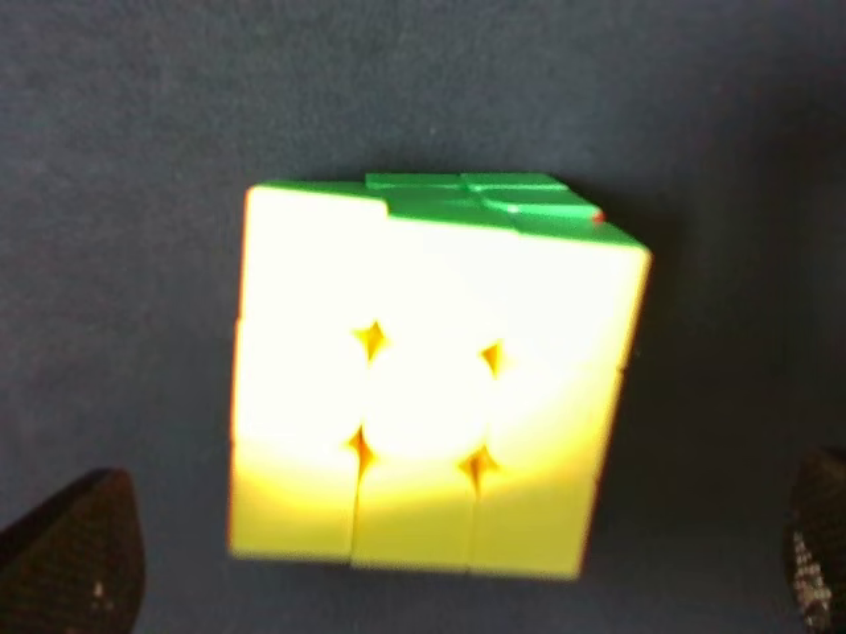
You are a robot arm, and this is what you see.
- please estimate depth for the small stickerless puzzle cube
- The distance between the lens and the small stickerless puzzle cube is 0.117 m.
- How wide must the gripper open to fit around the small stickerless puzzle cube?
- The width of the small stickerless puzzle cube is 0.058 m.
